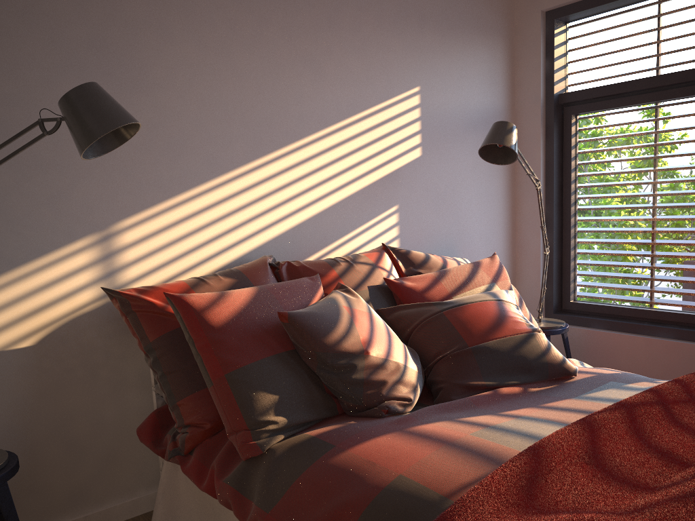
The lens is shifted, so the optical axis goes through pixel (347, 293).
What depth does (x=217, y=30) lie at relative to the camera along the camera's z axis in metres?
2.55

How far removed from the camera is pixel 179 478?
7.76ft

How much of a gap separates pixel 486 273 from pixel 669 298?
130cm

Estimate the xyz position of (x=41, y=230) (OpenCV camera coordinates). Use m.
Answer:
(-1.11, -0.23, 2.18)

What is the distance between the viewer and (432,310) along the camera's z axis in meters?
2.49

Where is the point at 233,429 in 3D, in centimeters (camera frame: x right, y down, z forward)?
(-37, 44, 193)

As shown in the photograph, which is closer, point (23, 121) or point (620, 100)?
point (23, 121)

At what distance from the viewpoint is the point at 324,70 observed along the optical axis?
2.91 meters

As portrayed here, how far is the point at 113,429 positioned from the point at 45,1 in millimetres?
1612

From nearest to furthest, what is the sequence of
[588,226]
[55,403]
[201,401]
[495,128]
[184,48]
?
[201,401], [55,403], [184,48], [495,128], [588,226]

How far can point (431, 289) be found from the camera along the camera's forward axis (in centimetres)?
272

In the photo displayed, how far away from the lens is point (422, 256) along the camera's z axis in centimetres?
307

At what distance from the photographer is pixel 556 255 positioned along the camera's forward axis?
388cm

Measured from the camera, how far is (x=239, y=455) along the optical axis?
1982mm

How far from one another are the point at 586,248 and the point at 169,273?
2616mm

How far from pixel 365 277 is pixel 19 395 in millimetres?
1453

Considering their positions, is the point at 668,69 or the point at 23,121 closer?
the point at 23,121

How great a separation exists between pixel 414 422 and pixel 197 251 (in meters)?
1.24

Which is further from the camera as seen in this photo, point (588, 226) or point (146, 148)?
point (588, 226)

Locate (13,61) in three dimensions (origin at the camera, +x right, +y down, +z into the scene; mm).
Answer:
(-1159, -805, 2083)

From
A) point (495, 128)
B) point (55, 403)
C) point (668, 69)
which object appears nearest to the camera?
point (55, 403)

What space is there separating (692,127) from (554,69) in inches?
34.8

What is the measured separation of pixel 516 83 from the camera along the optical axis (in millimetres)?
3849
